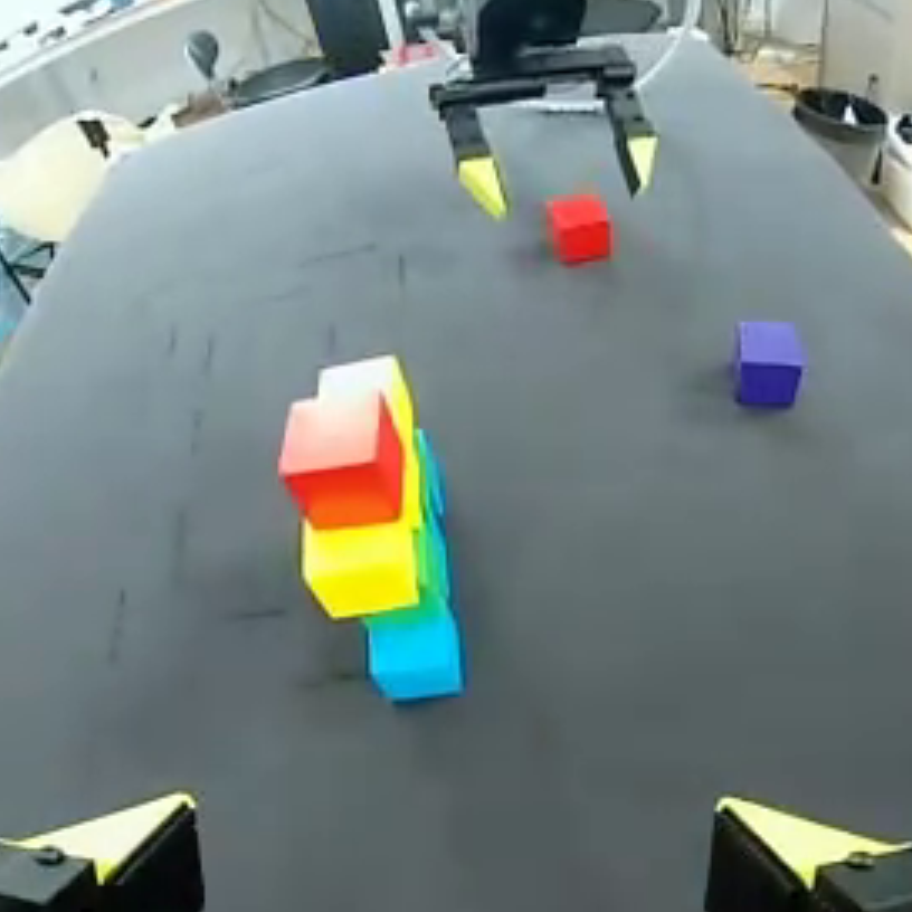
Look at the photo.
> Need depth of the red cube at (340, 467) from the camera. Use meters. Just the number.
0.199
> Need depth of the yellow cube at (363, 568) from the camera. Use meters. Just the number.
0.215
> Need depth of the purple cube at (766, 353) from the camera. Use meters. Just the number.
0.305
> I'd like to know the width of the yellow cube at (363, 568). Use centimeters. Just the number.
3.6
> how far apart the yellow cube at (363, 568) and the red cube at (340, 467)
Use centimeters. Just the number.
3.3
